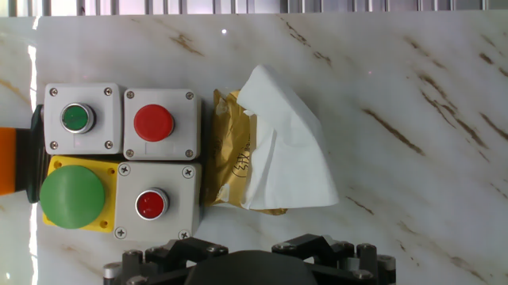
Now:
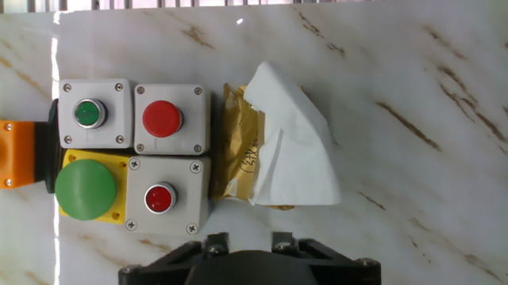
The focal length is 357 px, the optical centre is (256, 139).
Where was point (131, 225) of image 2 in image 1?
[120, 233]
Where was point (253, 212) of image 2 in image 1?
[244, 218]
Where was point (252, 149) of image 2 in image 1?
[244, 153]
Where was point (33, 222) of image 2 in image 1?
[12, 234]
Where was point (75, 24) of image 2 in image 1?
[57, 30]
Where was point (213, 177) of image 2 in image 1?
[203, 184]
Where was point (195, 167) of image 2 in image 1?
[187, 172]
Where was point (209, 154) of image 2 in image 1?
[200, 160]
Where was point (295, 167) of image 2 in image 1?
[290, 169]
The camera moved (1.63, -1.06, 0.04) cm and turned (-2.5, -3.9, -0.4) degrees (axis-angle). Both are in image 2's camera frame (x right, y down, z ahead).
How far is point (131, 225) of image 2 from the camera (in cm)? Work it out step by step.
Match in image 1: (120, 233)
Lens distortion: small
Without the rotation = (120, 233) rotated by (2.5, 3.9, 0.4) degrees = (148, 214)
Disparity in x = 148 - 131 = 17 px
Pixels from centre = 148 - 256 = -108 px
Depth = (focal length * move right - pixels from centre * move ahead) / disparity = (357 * 1.63 - (-108) * 0.04) / 17 = (581.91 - (-4.32)) / 17 = 586.23 / 17 = 34.5 cm
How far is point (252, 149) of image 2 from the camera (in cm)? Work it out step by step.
Match in image 1: (244, 153)
Lens distortion: small
Without the rotation = (244, 153) rotated by (2.5, 3.9, 0.4) degrees = (268, 137)
Disparity in x = 268 - 252 = 16 px
Pixels from centre = 268 - 256 = 12 px
Depth = (focal length * move right - pixels from centre * move ahead) / disparity = (357 * 1.63 - 12 * 0.04) / 16 = (581.91 - 0.48) / 16 = 581.43 / 16 = 36.3 cm
